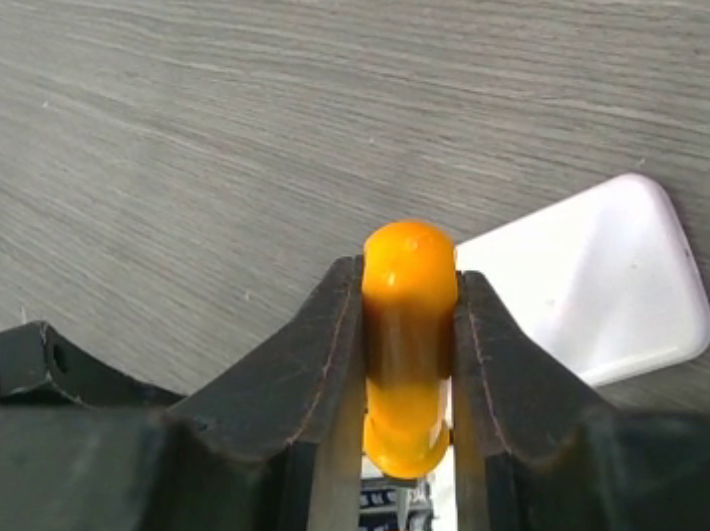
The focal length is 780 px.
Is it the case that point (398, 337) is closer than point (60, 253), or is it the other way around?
point (398, 337)

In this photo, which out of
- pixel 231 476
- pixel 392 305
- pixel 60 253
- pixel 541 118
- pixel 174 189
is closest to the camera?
pixel 231 476

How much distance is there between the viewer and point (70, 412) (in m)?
0.036

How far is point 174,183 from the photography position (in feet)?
1.199

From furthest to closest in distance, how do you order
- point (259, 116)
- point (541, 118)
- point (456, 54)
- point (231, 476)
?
point (259, 116)
point (456, 54)
point (541, 118)
point (231, 476)

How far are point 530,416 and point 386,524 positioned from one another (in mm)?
183

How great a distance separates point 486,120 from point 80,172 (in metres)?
0.241

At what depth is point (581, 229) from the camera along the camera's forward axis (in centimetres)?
21.9

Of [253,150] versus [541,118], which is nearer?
[541,118]

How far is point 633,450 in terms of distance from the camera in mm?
33

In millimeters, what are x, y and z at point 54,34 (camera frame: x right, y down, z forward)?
(-170, -132, 447)

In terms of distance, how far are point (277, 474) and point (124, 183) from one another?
36.1 centimetres

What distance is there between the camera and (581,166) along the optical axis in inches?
9.42

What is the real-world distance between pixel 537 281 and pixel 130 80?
0.258 meters

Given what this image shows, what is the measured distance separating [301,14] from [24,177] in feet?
0.696

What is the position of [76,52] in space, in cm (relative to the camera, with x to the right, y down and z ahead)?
(-15.2, -11.7, 43.0)

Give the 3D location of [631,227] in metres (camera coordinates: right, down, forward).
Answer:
(0.077, -0.010, 0.211)

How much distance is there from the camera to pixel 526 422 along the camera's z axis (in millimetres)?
77

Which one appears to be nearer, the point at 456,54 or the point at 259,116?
the point at 456,54

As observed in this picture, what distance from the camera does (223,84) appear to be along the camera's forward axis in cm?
35.1

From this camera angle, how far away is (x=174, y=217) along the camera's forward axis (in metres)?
0.363

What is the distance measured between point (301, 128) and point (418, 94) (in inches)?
2.29

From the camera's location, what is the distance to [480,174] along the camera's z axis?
0.263 meters
